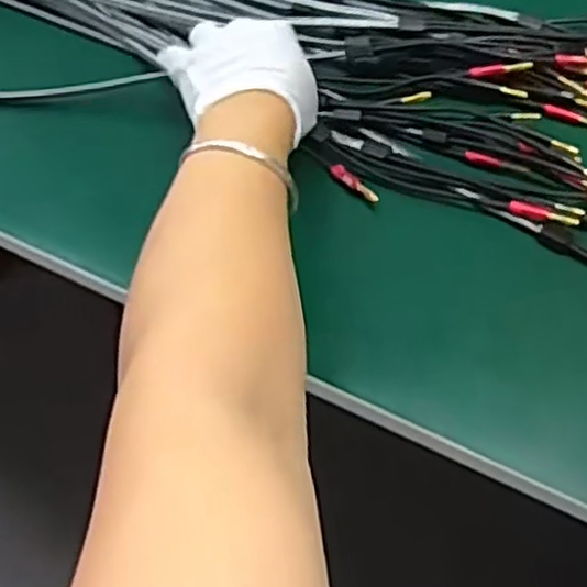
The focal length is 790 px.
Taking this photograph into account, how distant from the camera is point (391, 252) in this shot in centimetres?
49.7

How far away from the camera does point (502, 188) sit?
489 millimetres

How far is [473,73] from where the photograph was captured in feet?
1.752

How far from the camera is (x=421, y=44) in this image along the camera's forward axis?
1.817 ft

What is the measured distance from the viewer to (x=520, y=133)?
506 mm

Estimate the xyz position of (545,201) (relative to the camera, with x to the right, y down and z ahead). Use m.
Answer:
(0.159, -0.058, 0.476)

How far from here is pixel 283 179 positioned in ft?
1.342

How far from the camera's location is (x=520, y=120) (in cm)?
51.0

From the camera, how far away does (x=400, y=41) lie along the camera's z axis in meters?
0.557

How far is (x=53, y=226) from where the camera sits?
76.5cm
